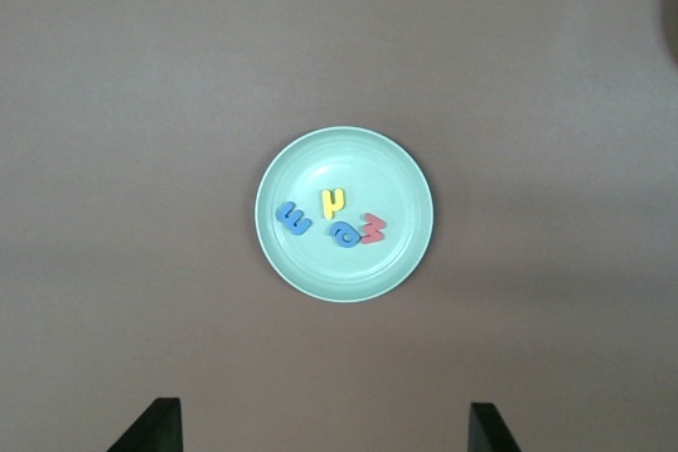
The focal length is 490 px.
In this picture, how far from the camera is the matte round mint-green plate (inches)? Reply in plain English.
Answer: The estimated depth of the matte round mint-green plate from the camera is 23 in.
10 in of clearance, enough for the matte round mint-green plate? (Y/N)
Answer: Y
